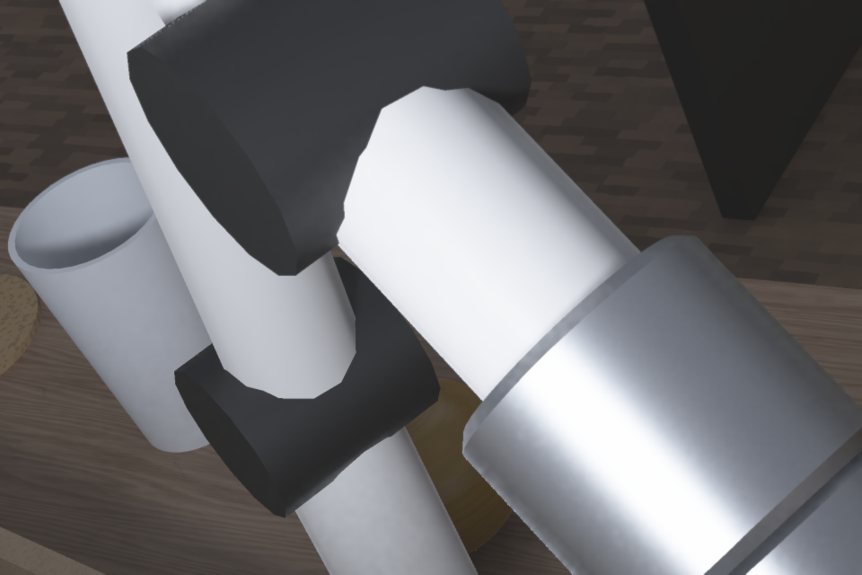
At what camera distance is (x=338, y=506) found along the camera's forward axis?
2.485 ft

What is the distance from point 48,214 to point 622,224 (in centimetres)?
164.9

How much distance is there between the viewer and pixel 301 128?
46.8cm

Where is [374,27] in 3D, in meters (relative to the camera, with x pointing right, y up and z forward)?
(-0.011, 0.049, 0.474)

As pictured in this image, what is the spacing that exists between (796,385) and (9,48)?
3.006 metres

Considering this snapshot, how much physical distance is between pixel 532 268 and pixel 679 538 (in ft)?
0.189

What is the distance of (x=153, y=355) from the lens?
0.996 metres

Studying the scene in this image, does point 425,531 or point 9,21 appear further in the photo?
point 9,21

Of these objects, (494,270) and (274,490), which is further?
(274,490)

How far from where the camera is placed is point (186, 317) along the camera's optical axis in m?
0.996

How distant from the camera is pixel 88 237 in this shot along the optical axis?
1026 millimetres

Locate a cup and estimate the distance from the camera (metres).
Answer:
[116, 292], 0.971 metres

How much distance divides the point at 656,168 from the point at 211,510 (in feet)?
5.641

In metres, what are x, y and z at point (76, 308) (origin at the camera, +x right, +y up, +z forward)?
(-0.138, -0.008, 0.978)

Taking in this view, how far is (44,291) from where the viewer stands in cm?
97.9

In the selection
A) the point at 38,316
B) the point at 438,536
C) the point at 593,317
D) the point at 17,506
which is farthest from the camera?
the point at 38,316

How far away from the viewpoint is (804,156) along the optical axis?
2601 mm

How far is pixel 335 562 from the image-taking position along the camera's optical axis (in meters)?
0.778
